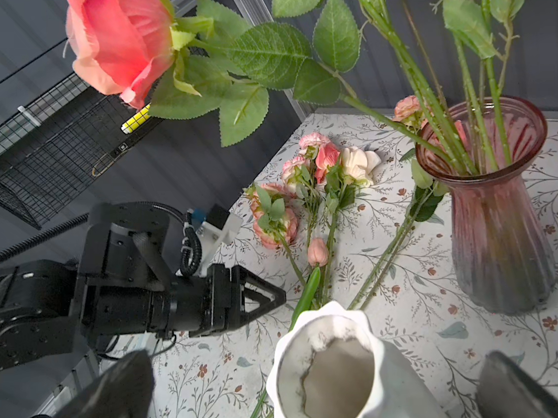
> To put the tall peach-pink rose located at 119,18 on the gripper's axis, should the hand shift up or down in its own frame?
Up
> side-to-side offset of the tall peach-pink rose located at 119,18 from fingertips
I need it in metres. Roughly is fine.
Left by 0.10 metres
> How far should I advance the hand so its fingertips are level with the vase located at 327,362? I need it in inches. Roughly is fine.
3 inches
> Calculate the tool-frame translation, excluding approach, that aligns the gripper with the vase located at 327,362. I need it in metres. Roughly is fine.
Right by 0.01 metres, down by 0.11 metres
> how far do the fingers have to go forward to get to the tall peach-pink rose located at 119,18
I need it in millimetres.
133 millimetres
